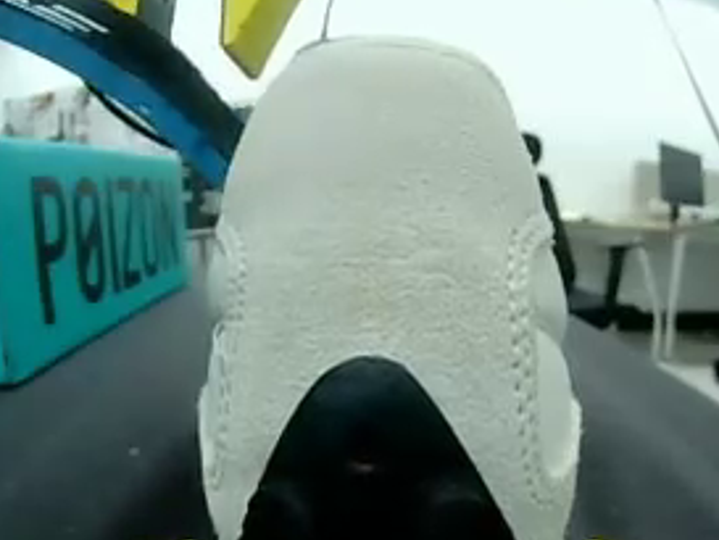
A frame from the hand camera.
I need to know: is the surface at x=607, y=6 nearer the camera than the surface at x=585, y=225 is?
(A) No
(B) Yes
A
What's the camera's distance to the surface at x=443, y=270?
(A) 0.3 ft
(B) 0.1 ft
A
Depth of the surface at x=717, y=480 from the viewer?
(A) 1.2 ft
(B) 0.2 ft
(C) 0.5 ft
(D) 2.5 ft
C
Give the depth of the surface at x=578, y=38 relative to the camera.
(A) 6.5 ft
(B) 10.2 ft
B
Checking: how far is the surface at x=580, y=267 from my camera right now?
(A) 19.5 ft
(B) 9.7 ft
B
